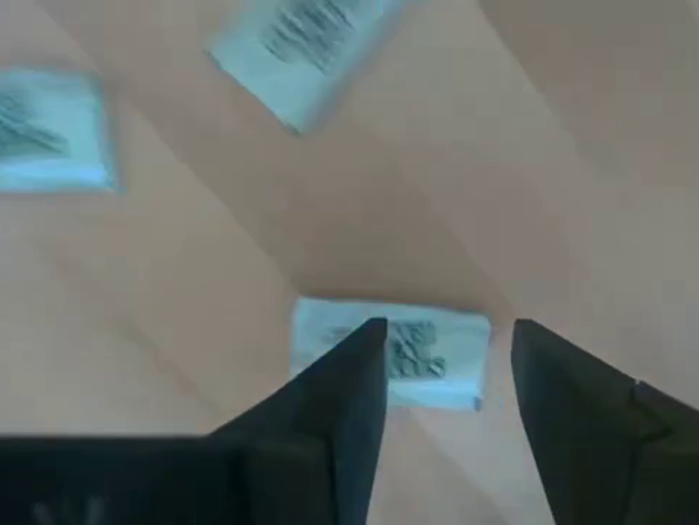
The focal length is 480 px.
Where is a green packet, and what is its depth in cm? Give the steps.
Location: (22, 115)
Endpoints: (29, 70), (29, 191)
Size in pixels = 191 - 70 = 121 px
Actual size ~ 3.4 cm
Depth = focal length * actual size / size in pixels = 480 * 3.4 / 121 = 13.5 cm
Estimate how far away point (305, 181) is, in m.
0.14
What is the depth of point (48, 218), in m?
0.14
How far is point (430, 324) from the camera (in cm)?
15.0
